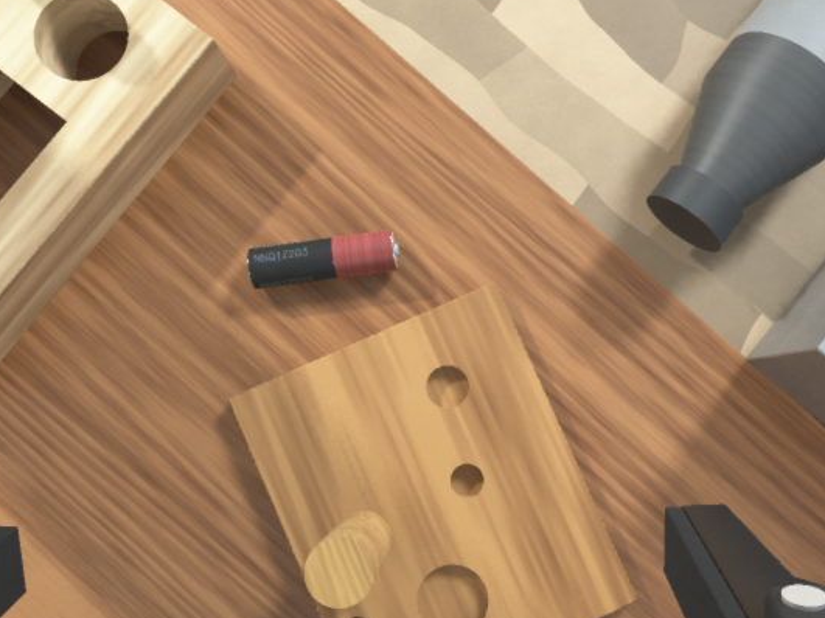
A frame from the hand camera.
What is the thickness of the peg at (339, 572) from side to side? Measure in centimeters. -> 2
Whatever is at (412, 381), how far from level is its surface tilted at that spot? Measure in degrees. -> 0
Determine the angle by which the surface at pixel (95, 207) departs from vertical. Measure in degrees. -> 0
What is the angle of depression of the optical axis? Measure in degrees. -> 83
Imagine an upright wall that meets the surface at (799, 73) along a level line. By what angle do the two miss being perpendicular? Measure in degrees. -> 3
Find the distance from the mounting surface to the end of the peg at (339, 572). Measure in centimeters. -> 6
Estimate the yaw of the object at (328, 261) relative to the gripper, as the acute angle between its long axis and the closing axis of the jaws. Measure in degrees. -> 6
